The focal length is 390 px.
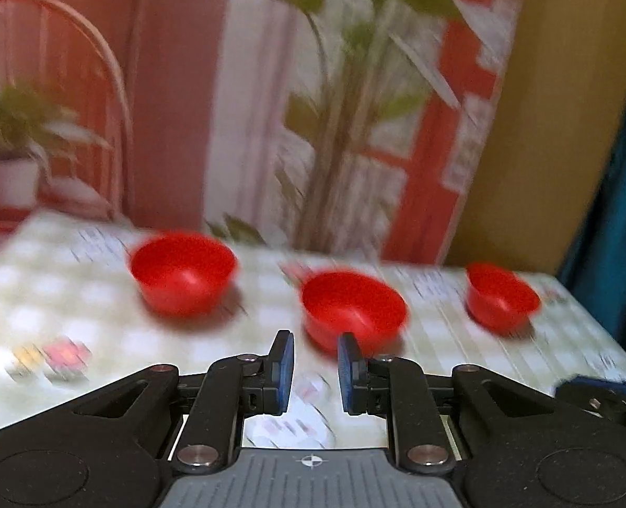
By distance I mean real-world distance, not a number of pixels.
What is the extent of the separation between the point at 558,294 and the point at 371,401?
2.263 feet

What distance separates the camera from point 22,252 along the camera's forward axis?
0.39 meters

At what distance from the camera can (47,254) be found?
0.40 metres

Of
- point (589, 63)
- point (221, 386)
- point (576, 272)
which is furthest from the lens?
point (576, 272)

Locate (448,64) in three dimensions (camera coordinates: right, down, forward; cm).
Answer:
(19.2, -26.5, 47.2)

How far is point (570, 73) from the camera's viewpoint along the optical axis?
0.51 meters

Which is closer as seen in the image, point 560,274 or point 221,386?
point 221,386

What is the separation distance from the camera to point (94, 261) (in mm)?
421

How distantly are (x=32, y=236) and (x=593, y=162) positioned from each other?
0.94 metres

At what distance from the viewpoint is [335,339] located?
14.38 inches

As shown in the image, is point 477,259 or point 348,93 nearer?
point 348,93

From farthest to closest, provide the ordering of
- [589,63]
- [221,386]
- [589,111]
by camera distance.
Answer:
[589,111], [589,63], [221,386]

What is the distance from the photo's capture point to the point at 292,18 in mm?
411

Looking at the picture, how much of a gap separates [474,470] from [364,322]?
1.257ft

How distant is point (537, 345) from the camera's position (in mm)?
471

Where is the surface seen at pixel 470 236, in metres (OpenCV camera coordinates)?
(0.282, -0.030, 0.654)

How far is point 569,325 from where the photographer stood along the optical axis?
0.53m

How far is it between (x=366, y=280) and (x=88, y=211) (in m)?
0.43

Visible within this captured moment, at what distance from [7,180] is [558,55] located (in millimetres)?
918

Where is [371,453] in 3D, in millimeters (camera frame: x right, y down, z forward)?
(10, 35, 61)

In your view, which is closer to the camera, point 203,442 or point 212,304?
point 203,442

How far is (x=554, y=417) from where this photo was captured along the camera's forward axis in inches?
2.46

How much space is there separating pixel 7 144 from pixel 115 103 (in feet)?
0.63
